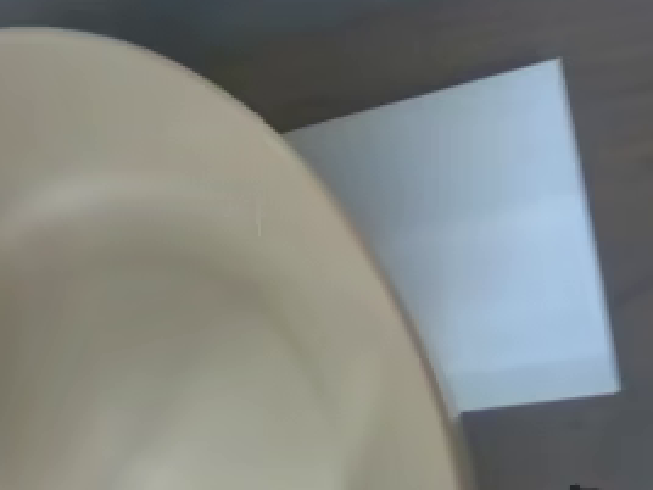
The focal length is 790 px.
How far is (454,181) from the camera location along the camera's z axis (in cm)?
17.7

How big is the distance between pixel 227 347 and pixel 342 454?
38 mm

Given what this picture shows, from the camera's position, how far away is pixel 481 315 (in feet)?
0.57

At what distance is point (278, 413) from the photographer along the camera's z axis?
18.6 centimetres

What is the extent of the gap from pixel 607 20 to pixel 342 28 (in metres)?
0.06

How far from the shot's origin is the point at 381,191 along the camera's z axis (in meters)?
0.18

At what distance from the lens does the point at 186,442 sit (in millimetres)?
197

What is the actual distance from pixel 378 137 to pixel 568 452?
0.08m

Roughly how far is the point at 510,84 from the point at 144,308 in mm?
104

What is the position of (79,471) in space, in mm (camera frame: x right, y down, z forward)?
(-63, 58, 211)

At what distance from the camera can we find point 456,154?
0.18m

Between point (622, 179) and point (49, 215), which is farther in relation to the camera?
point (49, 215)

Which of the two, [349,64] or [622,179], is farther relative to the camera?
[349,64]

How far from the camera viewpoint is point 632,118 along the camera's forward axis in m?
0.16

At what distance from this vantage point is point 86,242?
0.20 metres

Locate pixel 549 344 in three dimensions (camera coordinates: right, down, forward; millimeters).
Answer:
(49, 22, 167)

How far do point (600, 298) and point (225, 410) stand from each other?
9.2 centimetres

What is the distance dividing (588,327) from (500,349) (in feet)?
0.07

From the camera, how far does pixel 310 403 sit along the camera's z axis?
181 mm

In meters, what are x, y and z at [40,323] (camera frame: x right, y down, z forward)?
(-0.073, 0.020, 0.214)
